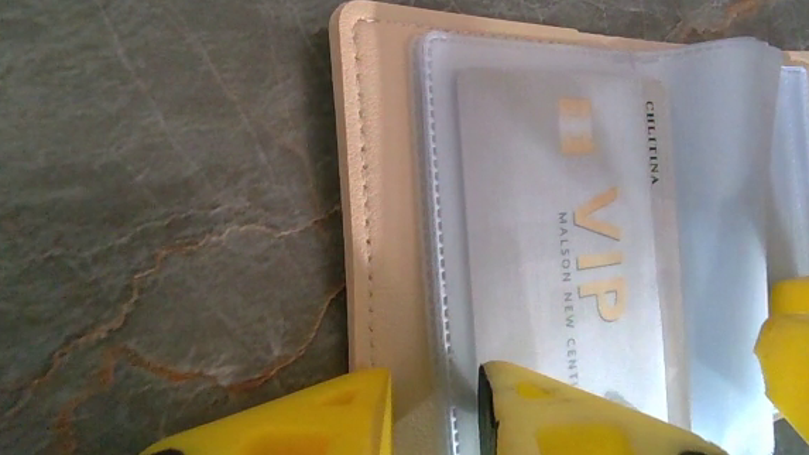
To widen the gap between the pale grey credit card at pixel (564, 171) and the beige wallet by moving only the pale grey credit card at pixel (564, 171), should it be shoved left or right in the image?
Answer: right
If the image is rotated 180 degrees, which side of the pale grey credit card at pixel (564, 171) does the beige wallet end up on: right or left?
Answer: right
